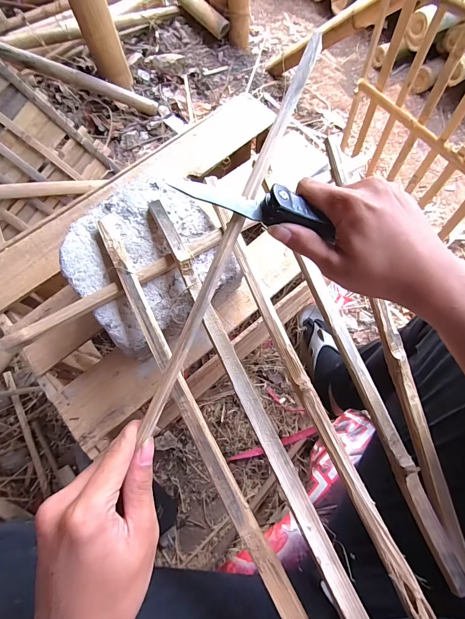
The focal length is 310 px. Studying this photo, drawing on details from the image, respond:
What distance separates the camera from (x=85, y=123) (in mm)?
996

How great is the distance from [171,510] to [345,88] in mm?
1428

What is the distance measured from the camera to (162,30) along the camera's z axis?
115.1 centimetres

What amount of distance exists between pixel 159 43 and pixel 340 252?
4.355 ft

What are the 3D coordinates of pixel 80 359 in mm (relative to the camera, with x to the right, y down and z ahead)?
(-293, 97, 601)

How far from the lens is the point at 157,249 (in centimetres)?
40.0

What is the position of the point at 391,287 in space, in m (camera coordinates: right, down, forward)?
(0.121, -0.017, 0.239)

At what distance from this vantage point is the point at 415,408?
0.337m

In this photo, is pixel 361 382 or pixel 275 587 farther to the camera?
pixel 361 382

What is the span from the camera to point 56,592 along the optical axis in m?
0.176

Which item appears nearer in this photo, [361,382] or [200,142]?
[361,382]

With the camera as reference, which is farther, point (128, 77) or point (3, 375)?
point (128, 77)

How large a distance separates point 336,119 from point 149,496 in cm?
122.8

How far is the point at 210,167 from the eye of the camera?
548mm

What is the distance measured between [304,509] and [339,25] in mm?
1075

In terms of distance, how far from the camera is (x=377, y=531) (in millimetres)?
287

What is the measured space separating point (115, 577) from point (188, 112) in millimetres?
1200

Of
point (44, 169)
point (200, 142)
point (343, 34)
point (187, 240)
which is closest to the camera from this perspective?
point (187, 240)

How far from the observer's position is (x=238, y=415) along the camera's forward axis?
744mm

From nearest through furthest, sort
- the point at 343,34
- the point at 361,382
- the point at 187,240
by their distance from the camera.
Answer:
the point at 361,382 → the point at 187,240 → the point at 343,34

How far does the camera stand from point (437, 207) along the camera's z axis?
987mm

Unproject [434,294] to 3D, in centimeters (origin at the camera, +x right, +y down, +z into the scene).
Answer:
(14.9, -1.1, 23.1)

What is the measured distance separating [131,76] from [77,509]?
131.1 cm
